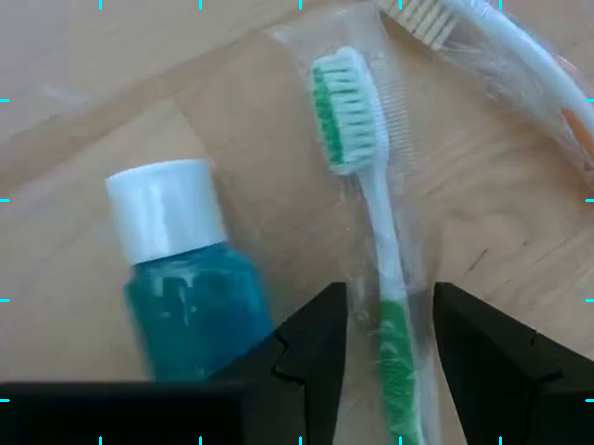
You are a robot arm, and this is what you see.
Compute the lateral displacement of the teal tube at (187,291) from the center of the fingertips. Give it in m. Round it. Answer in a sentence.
The left/right displacement of the teal tube at (187,291) relative to the tool tip is 0.04 m left.

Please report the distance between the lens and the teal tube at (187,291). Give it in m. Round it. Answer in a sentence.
Along the camera's viewing axis, the teal tube at (187,291) is 0.08 m out.

